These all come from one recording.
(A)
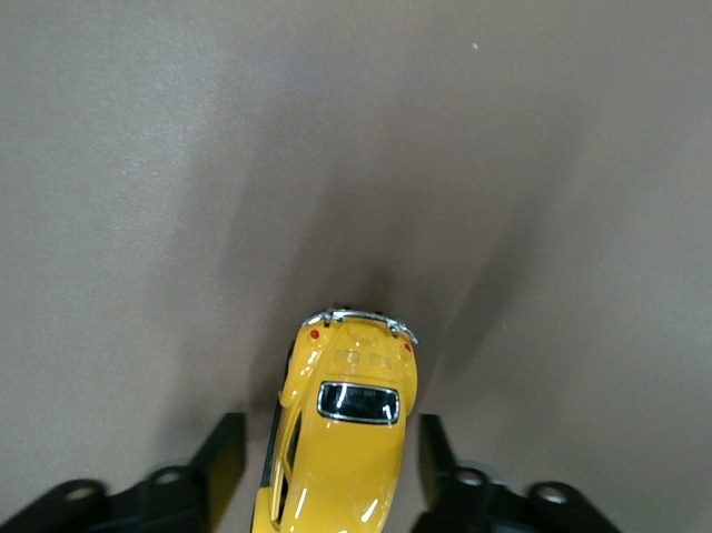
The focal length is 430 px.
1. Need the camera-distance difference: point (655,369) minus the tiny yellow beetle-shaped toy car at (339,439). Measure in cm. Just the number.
5.5
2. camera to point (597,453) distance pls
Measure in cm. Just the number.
19.3
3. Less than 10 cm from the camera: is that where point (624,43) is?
No.
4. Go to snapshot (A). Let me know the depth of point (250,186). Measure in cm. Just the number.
13.9
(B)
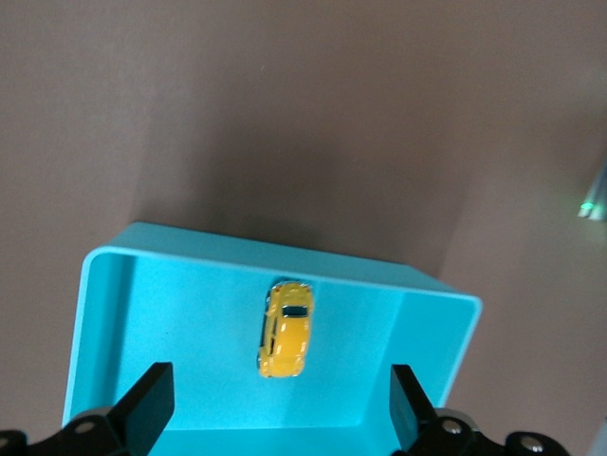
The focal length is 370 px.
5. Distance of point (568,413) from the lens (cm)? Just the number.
59.4
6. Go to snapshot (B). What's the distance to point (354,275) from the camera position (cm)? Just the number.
30.4
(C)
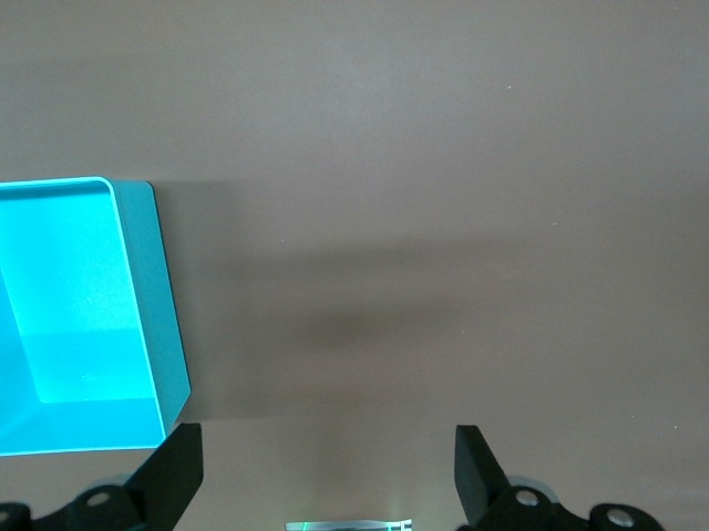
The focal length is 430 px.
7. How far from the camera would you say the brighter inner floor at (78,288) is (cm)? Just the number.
56.6
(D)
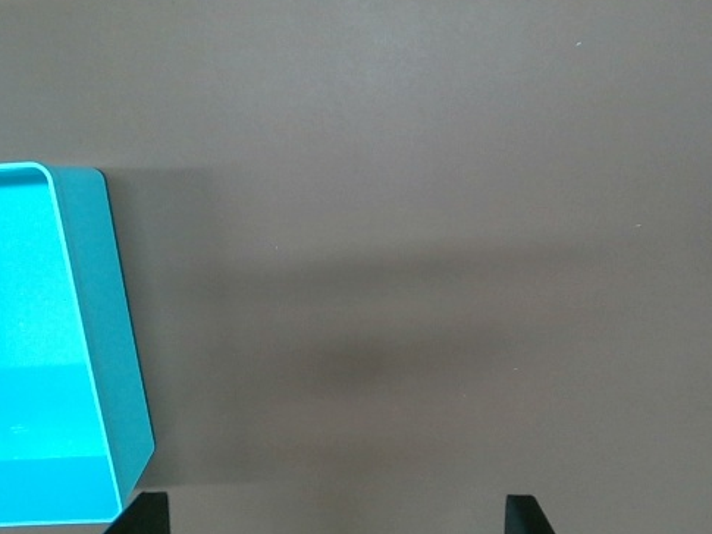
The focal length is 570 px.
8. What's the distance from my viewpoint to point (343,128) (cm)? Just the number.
51.6
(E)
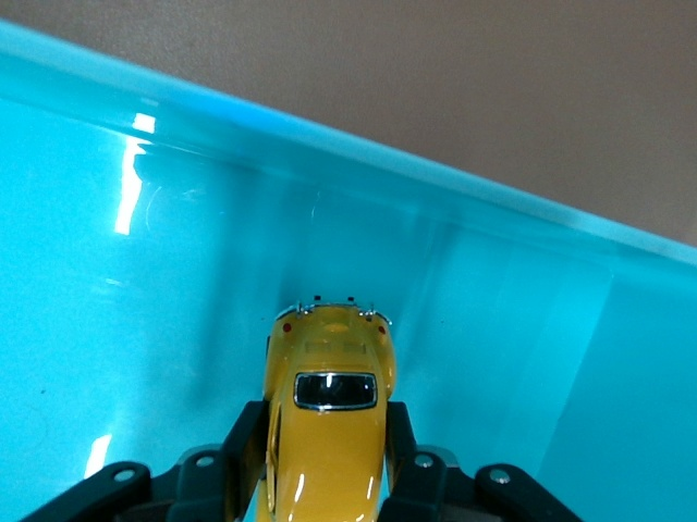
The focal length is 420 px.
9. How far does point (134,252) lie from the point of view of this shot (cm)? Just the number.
15.5
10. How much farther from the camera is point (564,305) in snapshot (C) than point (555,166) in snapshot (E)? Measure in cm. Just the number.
36.7
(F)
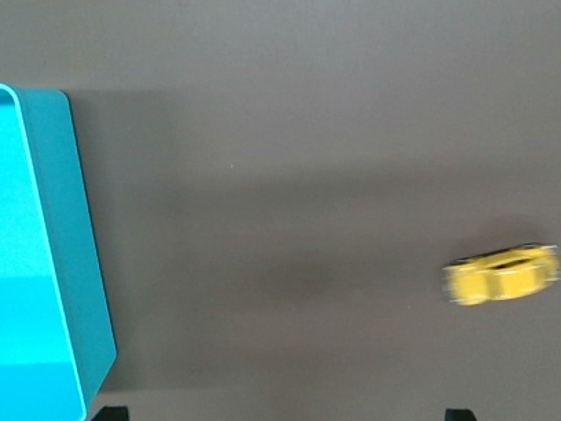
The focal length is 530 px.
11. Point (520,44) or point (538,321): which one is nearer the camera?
point (520,44)
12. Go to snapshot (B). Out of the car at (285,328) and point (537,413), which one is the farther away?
point (537,413)
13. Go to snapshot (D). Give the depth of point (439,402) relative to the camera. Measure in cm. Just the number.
57.6
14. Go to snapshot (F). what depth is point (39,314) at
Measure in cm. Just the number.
61.3
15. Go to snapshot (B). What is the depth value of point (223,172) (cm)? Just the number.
32.7
